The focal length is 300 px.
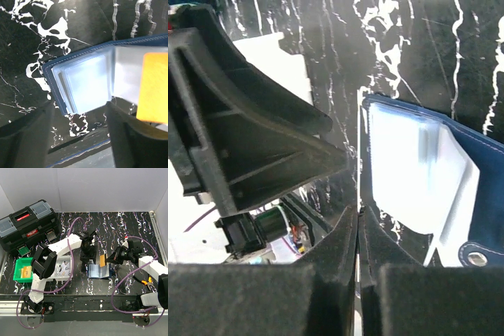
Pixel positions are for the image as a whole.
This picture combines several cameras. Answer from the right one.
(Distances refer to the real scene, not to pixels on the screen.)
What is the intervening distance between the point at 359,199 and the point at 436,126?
0.546ft

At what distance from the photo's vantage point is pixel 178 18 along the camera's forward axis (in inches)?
6.69

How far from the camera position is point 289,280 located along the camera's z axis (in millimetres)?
33

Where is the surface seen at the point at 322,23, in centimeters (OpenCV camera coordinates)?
(-1.2, -13.7, 29.0)

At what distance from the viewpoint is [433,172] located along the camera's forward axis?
213 mm

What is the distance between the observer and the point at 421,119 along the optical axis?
20.9 cm

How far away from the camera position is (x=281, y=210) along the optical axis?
61.3 centimetres

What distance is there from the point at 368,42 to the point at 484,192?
0.14 metres

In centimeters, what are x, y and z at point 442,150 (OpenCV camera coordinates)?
(7.3, -1.2, 20.1)

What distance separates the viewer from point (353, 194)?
14.09 inches

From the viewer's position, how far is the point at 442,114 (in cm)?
20.0

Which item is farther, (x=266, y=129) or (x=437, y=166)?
(x=437, y=166)

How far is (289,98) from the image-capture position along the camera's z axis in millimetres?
233

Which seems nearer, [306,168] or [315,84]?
[306,168]

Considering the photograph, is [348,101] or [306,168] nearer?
[306,168]

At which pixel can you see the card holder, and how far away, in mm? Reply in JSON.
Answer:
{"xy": [492, 175], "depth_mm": 181}

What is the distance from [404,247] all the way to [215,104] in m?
0.22

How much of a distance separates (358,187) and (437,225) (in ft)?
0.41
